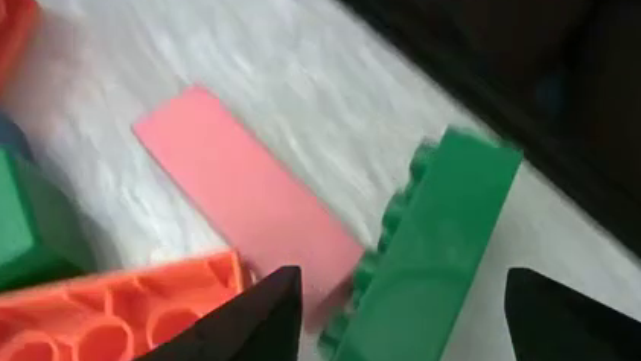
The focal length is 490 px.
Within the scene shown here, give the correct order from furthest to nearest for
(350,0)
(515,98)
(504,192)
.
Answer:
(350,0) → (515,98) → (504,192)

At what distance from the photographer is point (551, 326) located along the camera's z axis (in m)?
0.080

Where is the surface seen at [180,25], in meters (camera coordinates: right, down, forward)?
(-0.050, -0.056, 0.184)

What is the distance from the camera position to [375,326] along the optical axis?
107mm

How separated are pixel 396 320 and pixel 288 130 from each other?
3.00 inches

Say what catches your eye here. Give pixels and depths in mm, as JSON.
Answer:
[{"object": "flat pink plate", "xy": [247, 188], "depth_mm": 134}]

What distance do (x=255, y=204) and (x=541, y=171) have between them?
0.088m

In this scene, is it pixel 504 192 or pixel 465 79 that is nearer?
pixel 504 192

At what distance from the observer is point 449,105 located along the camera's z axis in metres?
0.163

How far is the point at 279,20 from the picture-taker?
0.183 metres

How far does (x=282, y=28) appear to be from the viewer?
7.13 inches

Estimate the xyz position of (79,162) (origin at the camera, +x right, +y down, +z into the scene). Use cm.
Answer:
(-7.5, -0.6, 15.8)

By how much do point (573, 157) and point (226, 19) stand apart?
0.420 feet

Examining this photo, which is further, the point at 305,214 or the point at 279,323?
the point at 305,214

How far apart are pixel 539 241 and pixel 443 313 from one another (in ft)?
0.163

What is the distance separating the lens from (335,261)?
0.123m

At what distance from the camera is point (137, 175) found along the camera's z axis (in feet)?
0.507

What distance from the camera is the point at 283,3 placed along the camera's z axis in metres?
0.187
